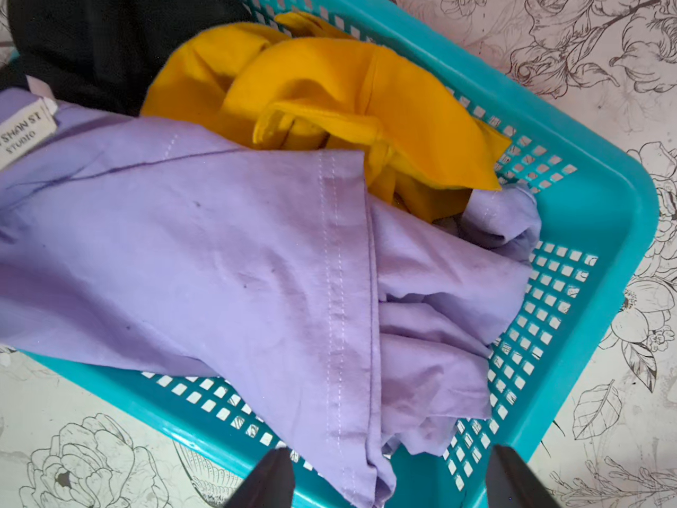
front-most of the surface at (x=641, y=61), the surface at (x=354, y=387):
the surface at (x=354, y=387)
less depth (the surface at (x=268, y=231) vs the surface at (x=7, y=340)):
the surface at (x=268, y=231)
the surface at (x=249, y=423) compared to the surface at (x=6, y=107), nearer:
the surface at (x=6, y=107)
